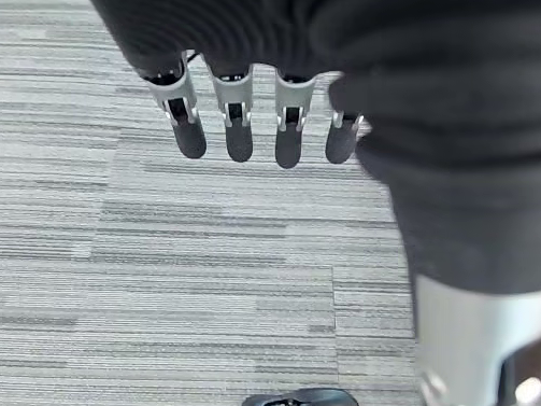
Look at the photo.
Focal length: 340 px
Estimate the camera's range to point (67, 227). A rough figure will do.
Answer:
Approximately 21 inches.
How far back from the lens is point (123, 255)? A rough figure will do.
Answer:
Approximately 20 inches.
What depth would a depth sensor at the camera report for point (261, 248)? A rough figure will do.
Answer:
Approximately 21 inches.
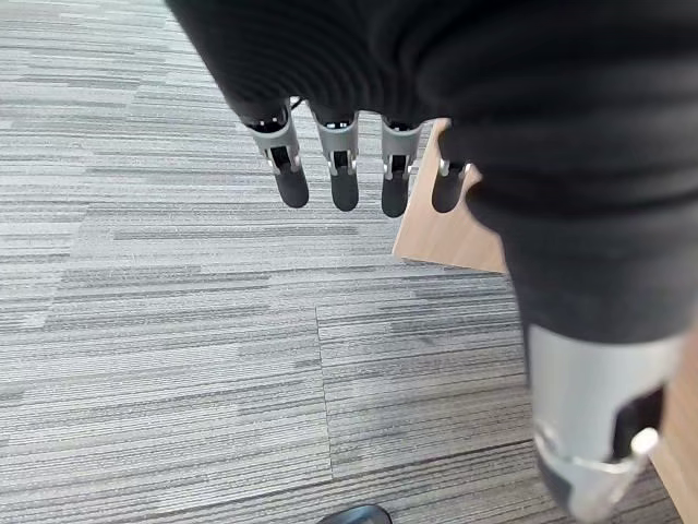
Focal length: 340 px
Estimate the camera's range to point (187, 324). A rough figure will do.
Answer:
Approximately 19 inches.
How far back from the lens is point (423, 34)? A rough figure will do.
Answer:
Approximately 2 inches.
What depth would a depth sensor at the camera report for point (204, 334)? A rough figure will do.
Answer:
Approximately 19 inches.
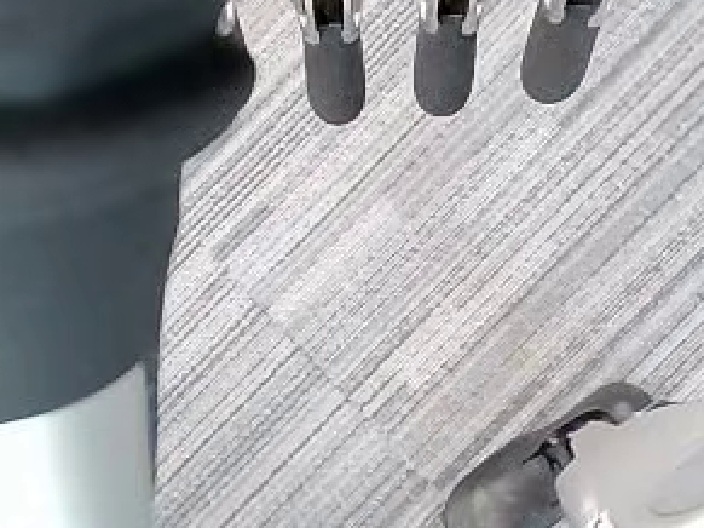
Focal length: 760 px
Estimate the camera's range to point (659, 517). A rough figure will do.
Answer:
Approximately 11 inches.
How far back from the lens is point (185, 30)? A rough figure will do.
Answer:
Approximately 2 inches.
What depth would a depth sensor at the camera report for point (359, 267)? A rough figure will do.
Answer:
Approximately 23 inches.
